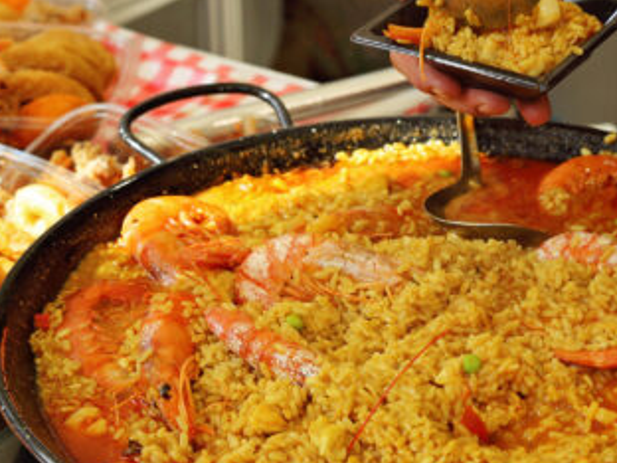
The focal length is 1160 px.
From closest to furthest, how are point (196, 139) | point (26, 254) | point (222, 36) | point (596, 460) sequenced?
point (596, 460), point (26, 254), point (196, 139), point (222, 36)

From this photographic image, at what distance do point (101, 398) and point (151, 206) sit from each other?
36 centimetres

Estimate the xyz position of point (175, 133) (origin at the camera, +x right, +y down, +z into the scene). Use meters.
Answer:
(-0.25, -0.19, 2.22)

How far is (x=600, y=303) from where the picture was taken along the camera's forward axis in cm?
154

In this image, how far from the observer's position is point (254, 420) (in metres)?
1.40

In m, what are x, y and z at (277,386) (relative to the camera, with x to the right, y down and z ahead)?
(-0.04, 0.19, 1.46)

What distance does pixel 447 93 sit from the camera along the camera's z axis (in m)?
1.70

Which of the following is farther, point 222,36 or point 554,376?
point 222,36

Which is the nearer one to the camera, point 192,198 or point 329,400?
point 329,400

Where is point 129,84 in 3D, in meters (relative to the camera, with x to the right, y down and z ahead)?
(-0.39, -0.33, 2.61)

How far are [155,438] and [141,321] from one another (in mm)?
261

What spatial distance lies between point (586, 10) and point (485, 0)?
17cm

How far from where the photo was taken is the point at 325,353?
4.97 ft

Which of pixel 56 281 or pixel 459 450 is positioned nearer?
pixel 459 450

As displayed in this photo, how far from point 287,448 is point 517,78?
56cm

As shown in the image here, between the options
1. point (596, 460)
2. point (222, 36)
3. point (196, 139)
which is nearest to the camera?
point (596, 460)

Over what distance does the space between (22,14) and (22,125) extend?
1.71ft

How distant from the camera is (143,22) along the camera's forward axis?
11.8ft

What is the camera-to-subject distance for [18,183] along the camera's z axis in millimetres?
2142

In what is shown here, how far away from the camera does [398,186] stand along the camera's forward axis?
1.93 meters

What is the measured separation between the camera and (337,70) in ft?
15.0

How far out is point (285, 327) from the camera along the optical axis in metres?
1.55

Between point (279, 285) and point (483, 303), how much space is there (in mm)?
298
